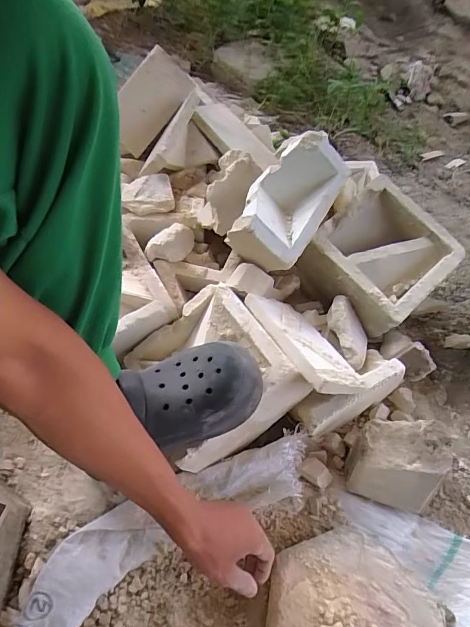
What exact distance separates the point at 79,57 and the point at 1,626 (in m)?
0.583

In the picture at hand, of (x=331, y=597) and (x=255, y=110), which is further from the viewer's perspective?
(x=255, y=110)

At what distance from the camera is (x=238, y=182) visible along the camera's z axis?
68.1 centimetres

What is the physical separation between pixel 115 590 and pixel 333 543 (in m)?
0.270

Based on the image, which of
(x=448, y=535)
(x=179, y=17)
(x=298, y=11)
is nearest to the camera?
(x=448, y=535)

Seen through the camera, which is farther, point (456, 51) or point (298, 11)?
point (456, 51)

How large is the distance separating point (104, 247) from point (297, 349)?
0.298 m

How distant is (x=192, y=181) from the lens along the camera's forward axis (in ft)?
2.729

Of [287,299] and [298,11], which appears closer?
[287,299]

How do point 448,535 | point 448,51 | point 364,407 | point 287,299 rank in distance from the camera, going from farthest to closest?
point 448,51 > point 287,299 > point 364,407 > point 448,535

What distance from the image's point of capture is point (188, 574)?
1.666 ft

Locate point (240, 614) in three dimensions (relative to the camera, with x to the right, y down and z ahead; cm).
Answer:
(0.7, 35.1, 47.9)

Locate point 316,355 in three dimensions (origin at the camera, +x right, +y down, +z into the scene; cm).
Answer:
(11.0, 5.6, 55.4)

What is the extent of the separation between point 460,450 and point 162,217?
61.4cm

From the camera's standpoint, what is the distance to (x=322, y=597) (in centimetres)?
46.1

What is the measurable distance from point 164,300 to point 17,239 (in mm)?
322

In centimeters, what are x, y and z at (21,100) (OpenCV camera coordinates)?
(-12.4, -12.4, 23.9)

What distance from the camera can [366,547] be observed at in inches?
19.38

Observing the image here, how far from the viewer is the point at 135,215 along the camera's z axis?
28.12 inches

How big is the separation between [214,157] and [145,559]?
67.6 cm

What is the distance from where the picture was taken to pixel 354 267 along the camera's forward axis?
654mm

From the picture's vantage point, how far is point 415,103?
171.1cm

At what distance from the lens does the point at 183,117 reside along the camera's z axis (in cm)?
78.1
